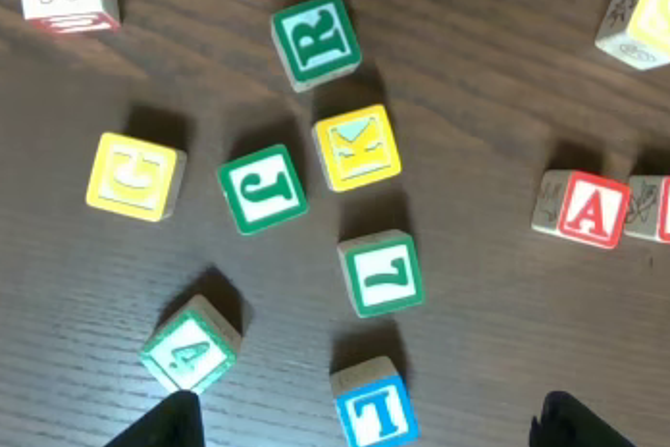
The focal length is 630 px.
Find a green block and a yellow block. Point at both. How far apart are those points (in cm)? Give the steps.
Green block: pixel (258, 180), depth: about 25.4 cm
Yellow block: pixel (353, 137), depth: about 25.8 cm
Gap in the image plane: about 4.2 cm
Depth gap = 25.8 - 25.4 = 0.4 cm
Straight-line distance = sqrt(gap in the image plane^2 + depth gap^2) = sqrt(4.2^2 + 0.4^2) = 4.2 cm
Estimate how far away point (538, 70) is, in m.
0.299
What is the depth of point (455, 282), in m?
0.299
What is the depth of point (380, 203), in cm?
29.2
